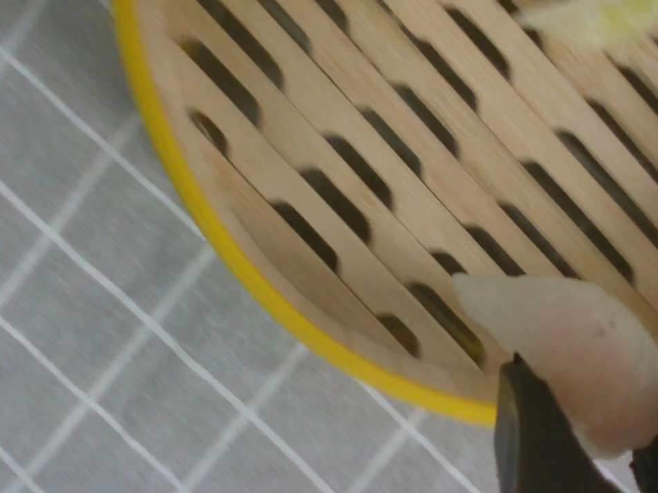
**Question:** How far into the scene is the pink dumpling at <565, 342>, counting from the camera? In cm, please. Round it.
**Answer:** 11 cm

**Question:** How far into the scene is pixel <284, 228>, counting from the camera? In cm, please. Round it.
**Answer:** 20 cm

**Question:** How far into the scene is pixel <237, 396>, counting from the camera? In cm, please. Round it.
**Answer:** 24 cm

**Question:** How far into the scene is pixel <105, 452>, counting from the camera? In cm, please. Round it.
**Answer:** 25 cm

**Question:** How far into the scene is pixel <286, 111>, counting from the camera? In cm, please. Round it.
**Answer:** 20 cm

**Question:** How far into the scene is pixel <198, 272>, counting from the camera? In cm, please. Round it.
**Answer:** 24 cm

